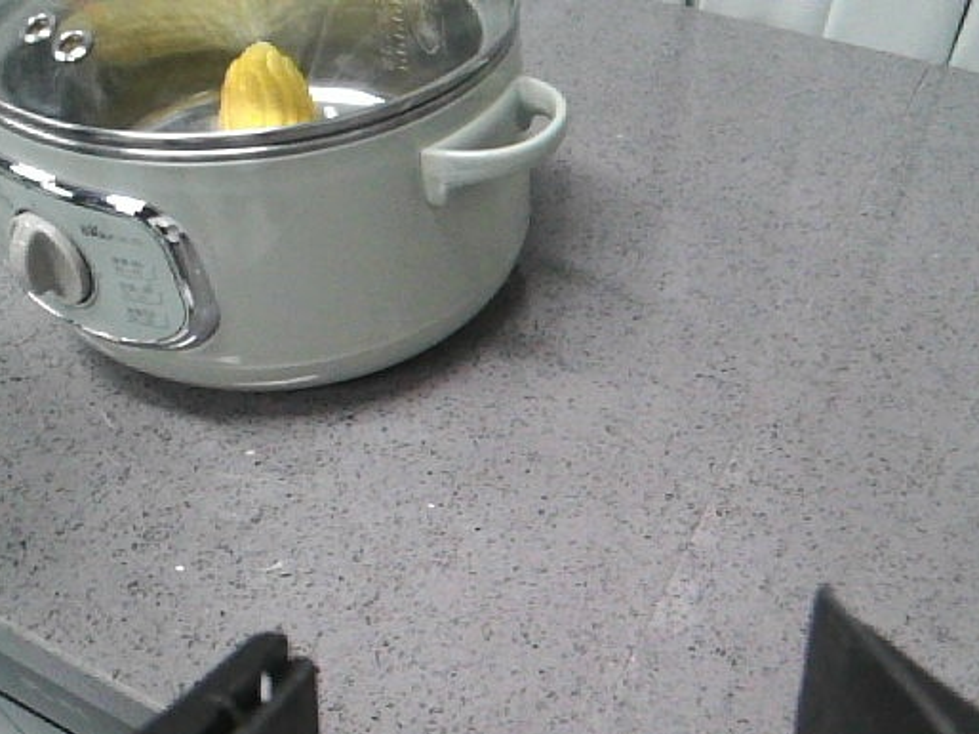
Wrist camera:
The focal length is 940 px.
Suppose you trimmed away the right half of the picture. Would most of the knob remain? yes
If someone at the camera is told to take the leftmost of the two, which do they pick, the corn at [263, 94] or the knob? the knob
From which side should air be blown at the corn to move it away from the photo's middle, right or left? right
